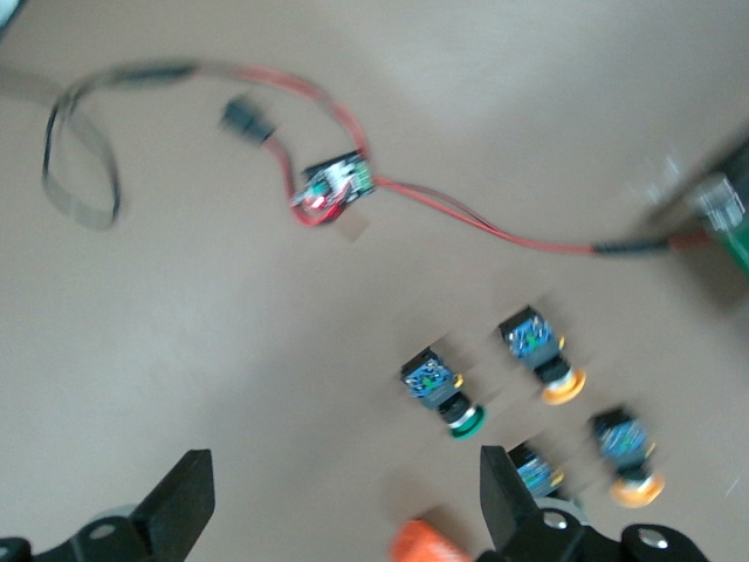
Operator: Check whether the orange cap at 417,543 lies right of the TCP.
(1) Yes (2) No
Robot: 1
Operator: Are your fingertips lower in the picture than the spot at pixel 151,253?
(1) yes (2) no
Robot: 1
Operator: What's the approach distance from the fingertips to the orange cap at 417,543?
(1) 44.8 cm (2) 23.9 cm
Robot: 2
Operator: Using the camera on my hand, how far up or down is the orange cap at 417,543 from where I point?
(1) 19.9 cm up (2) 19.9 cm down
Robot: 2
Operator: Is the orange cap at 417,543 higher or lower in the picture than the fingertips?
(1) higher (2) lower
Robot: 2
